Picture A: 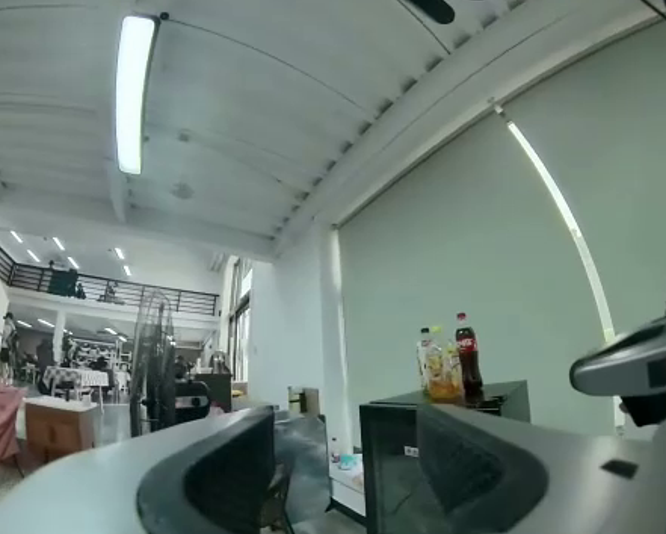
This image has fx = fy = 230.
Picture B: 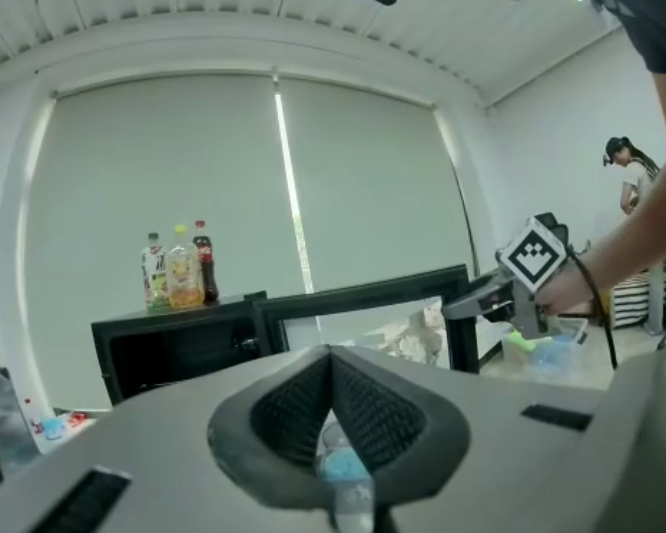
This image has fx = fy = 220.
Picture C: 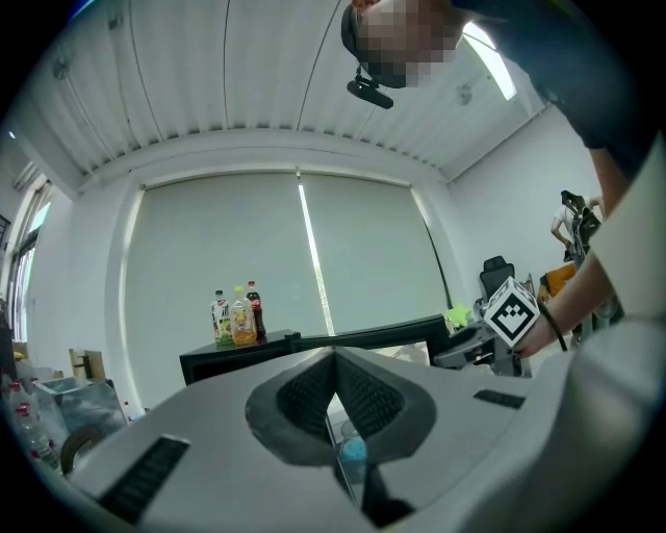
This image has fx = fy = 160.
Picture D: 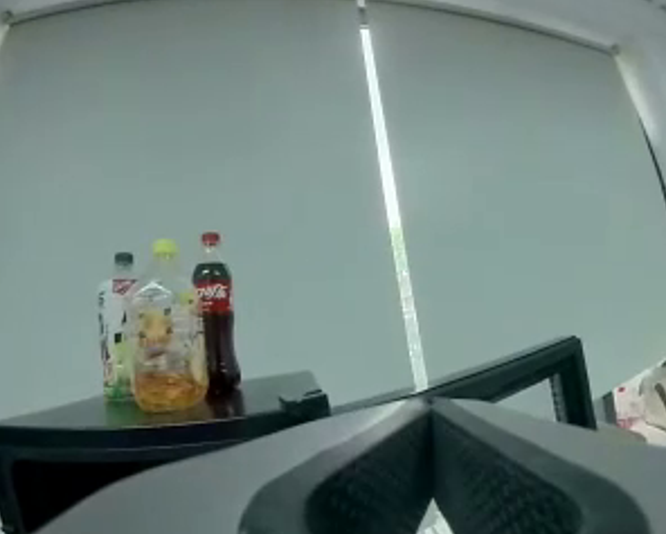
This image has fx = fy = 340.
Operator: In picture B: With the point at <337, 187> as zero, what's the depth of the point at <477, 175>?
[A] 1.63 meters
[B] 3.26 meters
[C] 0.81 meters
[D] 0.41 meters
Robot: D
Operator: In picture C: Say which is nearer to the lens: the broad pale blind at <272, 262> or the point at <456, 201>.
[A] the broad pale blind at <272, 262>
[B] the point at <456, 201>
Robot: A
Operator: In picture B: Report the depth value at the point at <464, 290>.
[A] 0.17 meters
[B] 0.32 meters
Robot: B
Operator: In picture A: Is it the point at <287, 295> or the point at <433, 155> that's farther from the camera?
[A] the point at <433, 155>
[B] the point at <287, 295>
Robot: B
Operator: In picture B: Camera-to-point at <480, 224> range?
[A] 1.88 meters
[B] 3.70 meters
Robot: A
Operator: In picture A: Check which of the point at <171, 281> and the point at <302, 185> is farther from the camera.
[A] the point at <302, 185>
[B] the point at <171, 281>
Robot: B
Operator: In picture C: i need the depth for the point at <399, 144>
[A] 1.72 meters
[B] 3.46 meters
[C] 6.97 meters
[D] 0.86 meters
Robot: A
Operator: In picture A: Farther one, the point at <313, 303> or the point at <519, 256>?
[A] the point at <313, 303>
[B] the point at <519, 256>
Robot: A
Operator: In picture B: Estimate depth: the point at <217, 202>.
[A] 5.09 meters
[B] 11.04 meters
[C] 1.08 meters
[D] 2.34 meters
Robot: C
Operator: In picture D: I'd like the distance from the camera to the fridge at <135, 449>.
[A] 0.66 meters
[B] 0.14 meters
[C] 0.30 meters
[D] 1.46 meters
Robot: C
